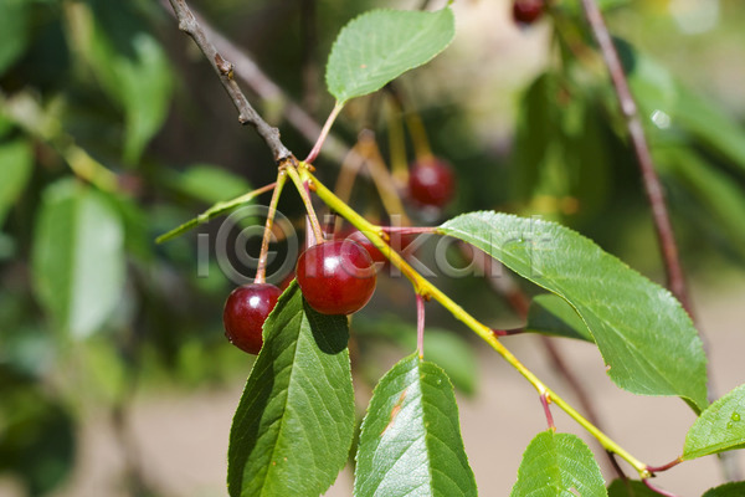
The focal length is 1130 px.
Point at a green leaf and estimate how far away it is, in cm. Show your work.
Location: (601, 302)
Edge pixels: (472, 213), (705, 384)
Span in pixels = √((705 - 472)² + (384 - 213)²) = 289 px
Real span ≈ 6.3 cm
Distance from the camera = focal length × real span / span in pixels = 1130 × 6.3 / 289 = 24.6 cm
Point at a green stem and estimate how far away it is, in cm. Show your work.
Location: (465, 318)
Edge pixels: (301, 172), (648, 475)
Span in pixels = √((648 - 301)² + (475 - 172)²) = 461 px
Real span ≈ 10.0 cm
Distance from the camera = focal length × real span / span in pixels = 1130 × 10.0 / 461 = 24.5 cm
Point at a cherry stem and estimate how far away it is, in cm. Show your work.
Location: (268, 229)
Edge pixels: (258, 283), (282, 168)
Span in pixels = √((282 - 258)² + (283 - 168)²) = 117 px
Real span ≈ 2.7 cm
Distance from the camera = focal length × real span / span in pixels = 1130 × 2.7 / 117 = 26.1 cm
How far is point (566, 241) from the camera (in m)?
0.25
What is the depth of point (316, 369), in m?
0.24
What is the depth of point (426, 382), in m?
0.24
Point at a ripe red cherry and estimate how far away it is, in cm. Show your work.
Location: (337, 276)
Edge pixels: (297, 267), (374, 285)
Span in pixels = √((374 - 297)² + (285 - 267)²) = 79 px
Real span ≈ 1.7 cm
Distance from the camera = focal length × real span / span in pixels = 1130 × 1.7 / 79 = 24.3 cm
